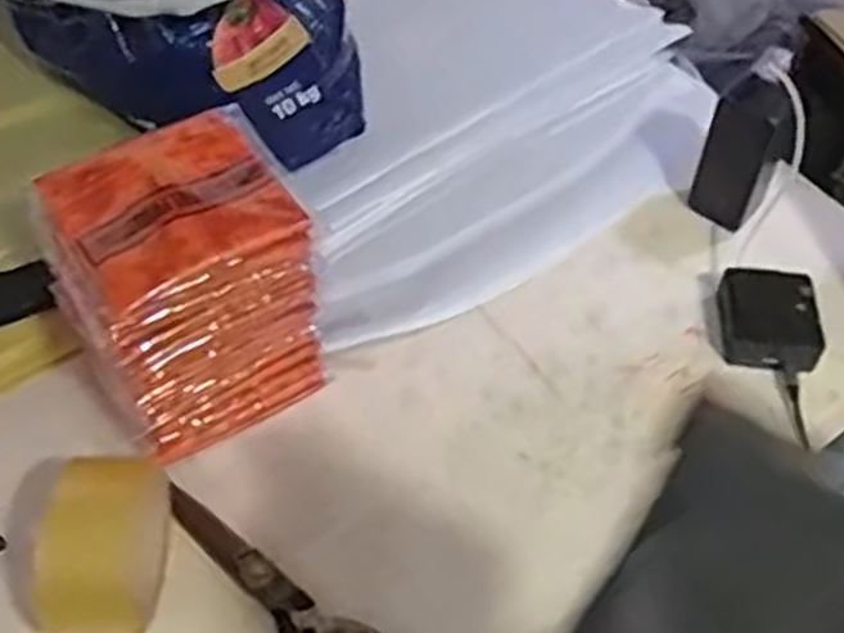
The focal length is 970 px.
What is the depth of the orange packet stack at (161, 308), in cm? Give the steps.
Edge pixels: (121, 141), (263, 422)
Real size ≈ 21.2 cm
Size in pixels = √((263 − 121)² + (422 − 141)²) = 315 px
Depth = focal length × real size ÷ size in pixels = 970 × 21.2 ÷ 315 = 65.3 cm
